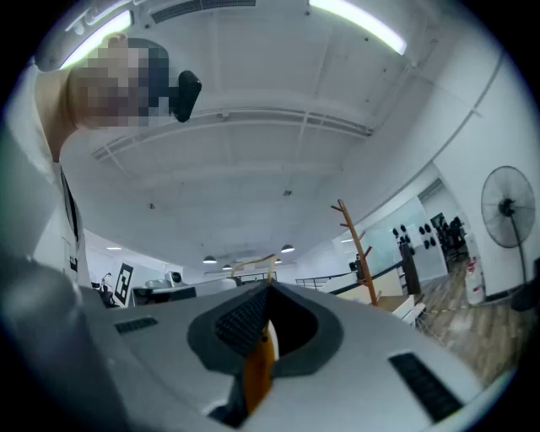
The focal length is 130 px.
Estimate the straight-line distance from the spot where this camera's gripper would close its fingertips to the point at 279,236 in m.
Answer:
5.772

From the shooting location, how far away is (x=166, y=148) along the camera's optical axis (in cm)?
186.0

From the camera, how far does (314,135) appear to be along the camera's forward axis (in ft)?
7.186

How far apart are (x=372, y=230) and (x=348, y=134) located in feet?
12.280

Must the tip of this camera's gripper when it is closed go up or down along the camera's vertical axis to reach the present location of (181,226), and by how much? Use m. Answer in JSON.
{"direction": "down", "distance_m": 0.250}

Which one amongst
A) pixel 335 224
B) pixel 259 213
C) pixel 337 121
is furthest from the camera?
pixel 259 213

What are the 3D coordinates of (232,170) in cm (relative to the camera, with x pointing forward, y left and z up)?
(264.9, 84.9, 103.3)

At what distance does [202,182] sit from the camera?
9.037 ft

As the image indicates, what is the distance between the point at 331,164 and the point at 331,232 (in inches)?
83.21

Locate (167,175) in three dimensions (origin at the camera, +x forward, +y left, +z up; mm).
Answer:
(2359, 2355, 953)

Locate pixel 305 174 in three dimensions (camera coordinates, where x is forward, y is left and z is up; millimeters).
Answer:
(3075, -882, 1102)

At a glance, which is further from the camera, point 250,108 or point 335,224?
point 335,224

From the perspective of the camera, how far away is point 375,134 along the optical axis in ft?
6.142

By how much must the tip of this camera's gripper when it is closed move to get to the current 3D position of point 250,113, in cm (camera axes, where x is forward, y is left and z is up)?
(150.7, 31.0, 164.3)

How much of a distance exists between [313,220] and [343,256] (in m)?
1.781

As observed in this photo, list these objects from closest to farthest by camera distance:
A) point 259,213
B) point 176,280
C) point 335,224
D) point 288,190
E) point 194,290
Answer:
point 194,290, point 176,280, point 288,190, point 335,224, point 259,213

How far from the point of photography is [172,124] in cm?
144.5

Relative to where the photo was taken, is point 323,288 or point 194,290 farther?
point 323,288

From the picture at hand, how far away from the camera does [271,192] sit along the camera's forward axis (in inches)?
139.72

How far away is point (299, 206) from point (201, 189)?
308.1cm

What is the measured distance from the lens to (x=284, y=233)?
5673 mm

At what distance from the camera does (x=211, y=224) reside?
4125mm

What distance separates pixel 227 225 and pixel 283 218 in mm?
2060

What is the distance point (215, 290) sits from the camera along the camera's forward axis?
11.8 cm

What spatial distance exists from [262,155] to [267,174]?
480 millimetres

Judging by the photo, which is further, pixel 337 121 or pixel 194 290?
pixel 337 121

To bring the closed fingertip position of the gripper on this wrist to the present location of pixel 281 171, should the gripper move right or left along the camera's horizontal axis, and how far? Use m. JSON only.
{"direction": "right", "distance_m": 0.249}
